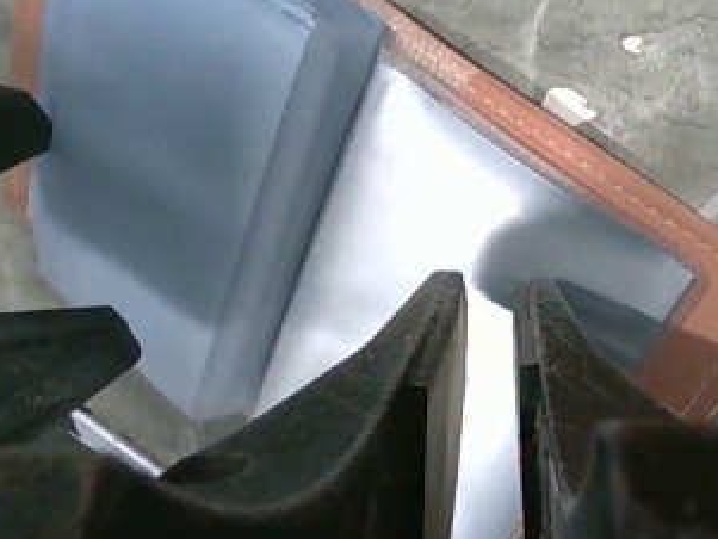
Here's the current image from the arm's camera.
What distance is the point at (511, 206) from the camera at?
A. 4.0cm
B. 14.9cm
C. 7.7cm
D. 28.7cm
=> B.
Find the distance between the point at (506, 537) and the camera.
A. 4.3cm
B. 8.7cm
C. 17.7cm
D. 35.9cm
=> C.
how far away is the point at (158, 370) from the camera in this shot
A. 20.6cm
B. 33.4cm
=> A.
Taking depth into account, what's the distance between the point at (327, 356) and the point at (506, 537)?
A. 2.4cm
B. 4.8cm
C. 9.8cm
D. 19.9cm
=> B.
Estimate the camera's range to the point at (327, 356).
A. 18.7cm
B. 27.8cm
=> A.
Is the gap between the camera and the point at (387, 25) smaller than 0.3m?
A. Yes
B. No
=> A.
